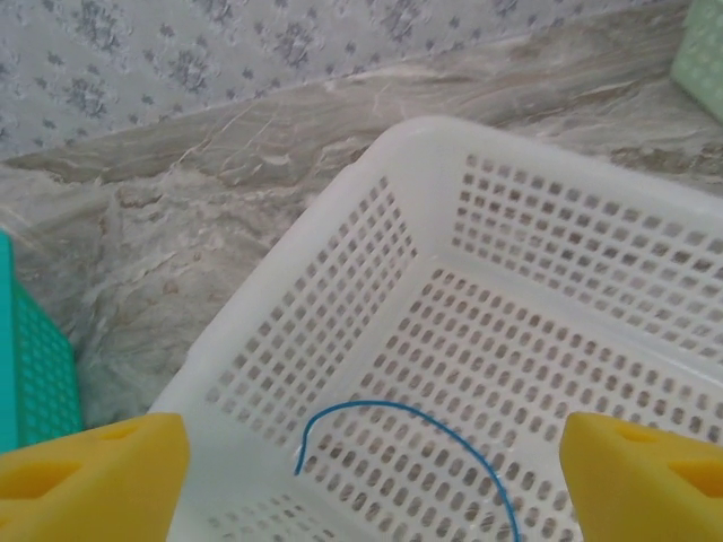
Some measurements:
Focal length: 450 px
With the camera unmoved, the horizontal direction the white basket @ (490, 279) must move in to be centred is left.
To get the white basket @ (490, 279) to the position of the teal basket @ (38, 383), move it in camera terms 29.0 cm to the left, 6.3 cm down and 5.3 cm back.
